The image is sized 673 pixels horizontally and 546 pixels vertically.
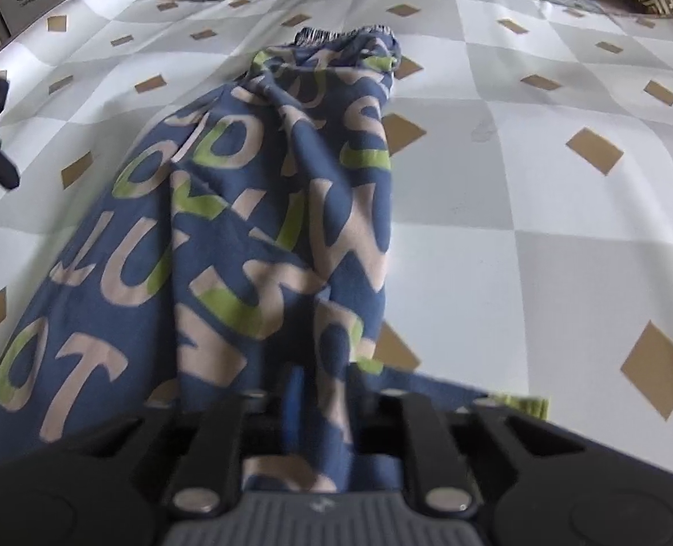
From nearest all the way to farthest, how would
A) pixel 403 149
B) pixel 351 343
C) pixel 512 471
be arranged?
pixel 512 471 → pixel 351 343 → pixel 403 149

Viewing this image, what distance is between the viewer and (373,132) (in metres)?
0.28

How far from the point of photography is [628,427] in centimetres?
17.2

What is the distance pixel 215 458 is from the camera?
6.6 centimetres

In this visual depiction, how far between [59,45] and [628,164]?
2.904 ft

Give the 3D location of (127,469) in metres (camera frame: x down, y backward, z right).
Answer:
(0.033, -0.060, -0.035)

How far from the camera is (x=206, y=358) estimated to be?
22.2 centimetres

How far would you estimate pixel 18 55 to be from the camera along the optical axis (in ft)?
1.73

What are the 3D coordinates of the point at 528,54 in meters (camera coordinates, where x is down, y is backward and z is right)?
(-0.294, -0.479, 0.261)

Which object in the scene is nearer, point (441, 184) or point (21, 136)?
point (441, 184)

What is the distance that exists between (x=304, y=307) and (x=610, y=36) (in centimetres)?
72.3

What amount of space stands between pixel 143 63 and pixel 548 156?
569 millimetres

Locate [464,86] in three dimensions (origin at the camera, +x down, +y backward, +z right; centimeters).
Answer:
(-20.3, -41.9, 14.1)

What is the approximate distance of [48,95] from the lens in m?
0.49

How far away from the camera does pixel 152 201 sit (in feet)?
0.99

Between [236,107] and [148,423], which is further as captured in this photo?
[236,107]

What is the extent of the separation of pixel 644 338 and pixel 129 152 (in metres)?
0.45

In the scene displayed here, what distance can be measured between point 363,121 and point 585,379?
221mm

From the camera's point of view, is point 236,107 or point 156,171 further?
point 236,107

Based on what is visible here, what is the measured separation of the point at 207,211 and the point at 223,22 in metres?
0.57

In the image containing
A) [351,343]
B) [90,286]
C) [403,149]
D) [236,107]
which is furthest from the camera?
[236,107]

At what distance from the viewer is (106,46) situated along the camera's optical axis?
616mm

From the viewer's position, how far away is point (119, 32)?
65.5 centimetres
